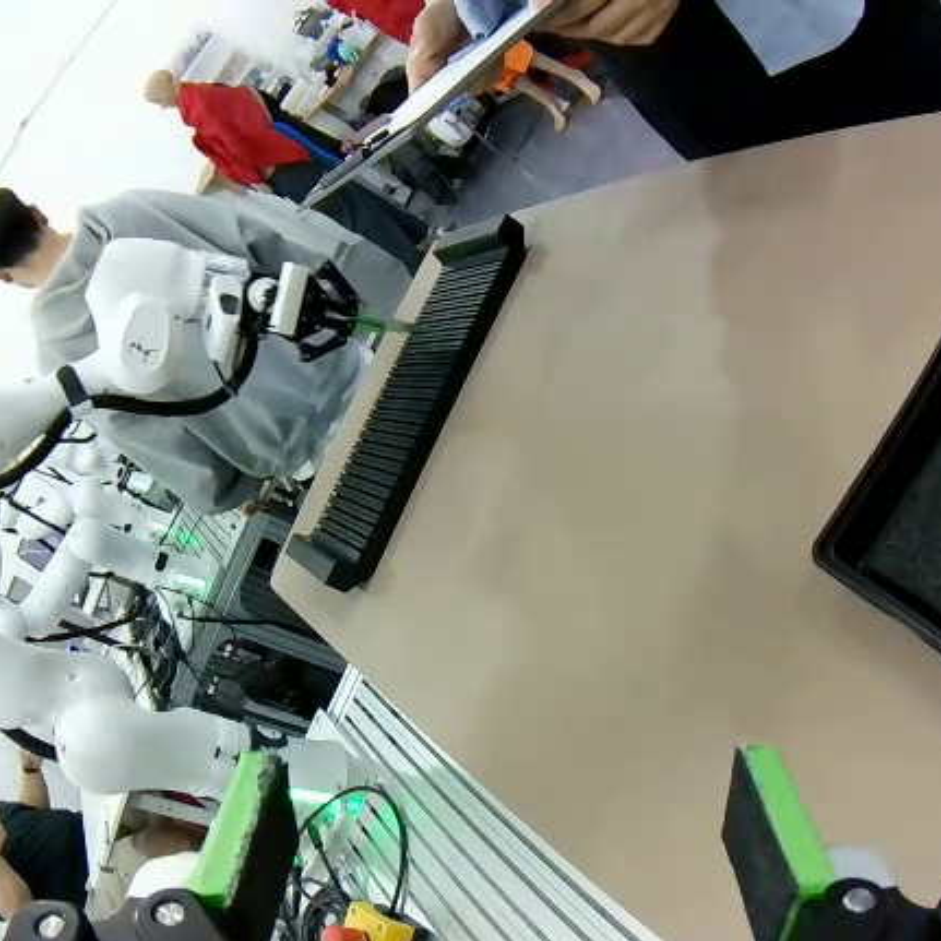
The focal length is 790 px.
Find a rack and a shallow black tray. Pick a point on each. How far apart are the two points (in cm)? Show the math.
Rack: pixel (409, 394), depth: about 94.5 cm
Shallow black tray: pixel (889, 437), depth: about 38.0 cm
Offset in the image plane: about 33.2 cm
Depth offset = 94.5 - 38.0 = 56.5 cm
Distance = sqrt(offset in the image plane^2 + depth offset^2) = sqrt(33.2^2 + 56.5^2) = 65.5 cm
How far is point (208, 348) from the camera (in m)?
0.852
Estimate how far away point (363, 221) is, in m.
3.393
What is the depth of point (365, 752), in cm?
102.6
